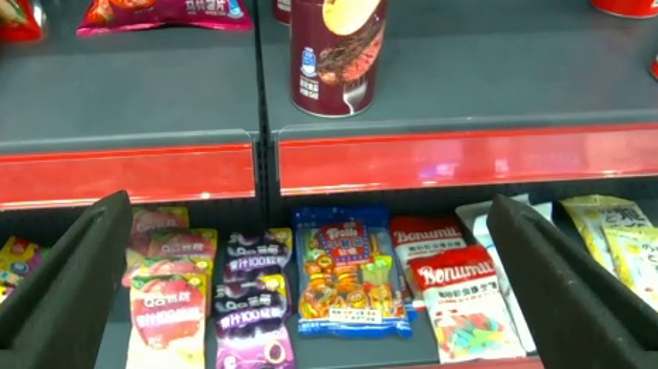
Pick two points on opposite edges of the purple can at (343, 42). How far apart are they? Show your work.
Real span ≈ 6.4 cm
Opposite edges: (290, 42), (382, 42)
Apparent span = 382 - 290 = 92 px
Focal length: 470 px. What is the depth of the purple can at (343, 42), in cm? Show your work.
Distance from the camera = focal length × real span / apparent span = 470 × 6.4 / 92 = 32.7 cm
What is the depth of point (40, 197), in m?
0.34
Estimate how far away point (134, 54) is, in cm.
42.9
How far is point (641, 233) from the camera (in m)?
0.78
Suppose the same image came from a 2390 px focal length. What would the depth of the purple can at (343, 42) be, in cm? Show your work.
Distance from the camera = focal length × real span / apparent span = 2390 × 6.4 / 92 = 166.3 cm
